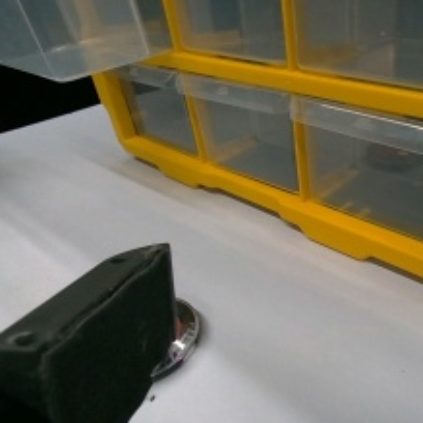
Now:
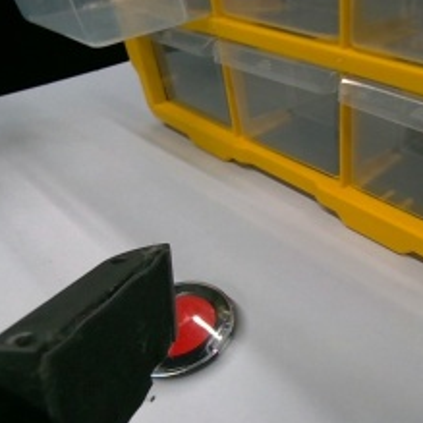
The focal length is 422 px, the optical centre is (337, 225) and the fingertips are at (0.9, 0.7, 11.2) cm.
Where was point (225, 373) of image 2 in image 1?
[191, 377]
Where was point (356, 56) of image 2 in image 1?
[303, 77]
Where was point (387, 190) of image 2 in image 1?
[345, 202]
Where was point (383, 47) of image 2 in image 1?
[327, 67]
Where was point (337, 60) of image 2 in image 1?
[286, 82]
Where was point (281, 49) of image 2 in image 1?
[236, 76]
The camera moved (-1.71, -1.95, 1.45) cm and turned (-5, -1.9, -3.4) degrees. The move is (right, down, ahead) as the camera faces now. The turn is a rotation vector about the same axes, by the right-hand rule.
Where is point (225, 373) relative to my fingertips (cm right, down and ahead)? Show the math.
Match in image 1: (191, 377)
Lens distortion: small
Without the rotation = (191, 377) rotated by (5, 1.9, 3.4) degrees = (203, 327)
Parallax in y = 327 − 373 = -46 px
Pixels from centre = 327 − 225 = 102 px
Depth = (focal length × move down − pixels from centre × move ahead) / parallax = (422 × (-1.95) − 102 × 1.45) / (-46) = (-822.9 − 147.9) / (-46) = -970.8 / (-46) = 21.1 cm
Right of the camera = (x − centre x) × depth / focal length = (225 − 337) × 21.1 / 422 = -5.6 cm
Down from the camera = (y − centre y) × depth / focal length = (373 − 225) × 21.1 / 422 = 7.4 cm
Offset = (right, down, depth) − fingertips = (-5.6, 7.4, 21.1) − (0.9, 0.7, 11.2) = (-6.5, 6.7, 9.9) cm
Would the fingertips close on that exact spot? no
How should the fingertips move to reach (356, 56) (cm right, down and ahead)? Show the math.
Match in image 1: (303, 77)
Lens distortion: small
Without the rotation = (303, 77) rotated by (5, 1.9, 3.4) degrees = (326, 33)
Parallax in x = 326 − 356 = -30 px
Pixels from centre = 326 − 337 = -11 px
Depth = (focal length × move right − pixels from centre × move ahead) / parallax = (422 × (-1.71) − (-11) × 1.45) / (-30) = (-721.62 − (-15.95)) / (-30) = -705.67 / (-30) = 23.5 cm
Right of the camera = (x − centre x) × depth / focal length = (356 − 337) × 23.5 / 422 = 1.1 cm
Down from the camera = (y − centre y) × depth / focal length = (56 − 225) × 23.5 / 422 = -9.4 cm
Offset = (right, down, depth) − fingertips = (1.1, -9.4, 23.5) − (0.9, 0.7, 11.2) = (0.2, -10.1, 12.3) cm
Would the fingertips close on that exact spot? no
